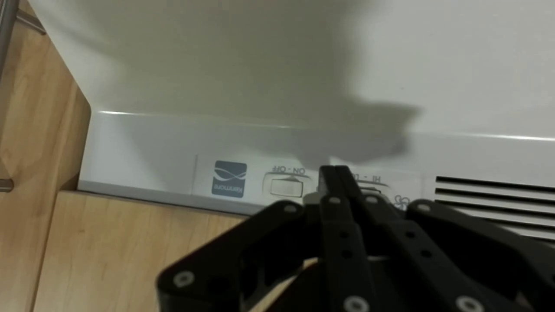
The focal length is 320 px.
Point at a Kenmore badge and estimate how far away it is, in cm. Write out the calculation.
Position in the image: (228, 178)
Opposite edges: (227, 197), (231, 161)
Size in the image = √((231 - 227)² + (197 - 161)²) = 36 px
Physical size ≈ 2.4 cm
Distance from the camera = focal length · physical size / size in the image = 320 · 2.4 / 36 = 21.3 cm
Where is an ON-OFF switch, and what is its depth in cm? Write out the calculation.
Position in the image: (286, 186)
Opposite edges: (270, 185), (302, 188)
Size in the image = √((302 - 270)² + (188 - 185)²) = 32 px
Physical size ≈ 2.0 cm
Distance from the camera = focal length · physical size / size in the image = 320 · 2.0 / 32 = 20.0 cm
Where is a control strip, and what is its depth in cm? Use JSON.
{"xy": [256, 184], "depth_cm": 20.6}
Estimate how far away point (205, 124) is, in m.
0.220
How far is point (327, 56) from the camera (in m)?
0.151
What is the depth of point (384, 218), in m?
0.112
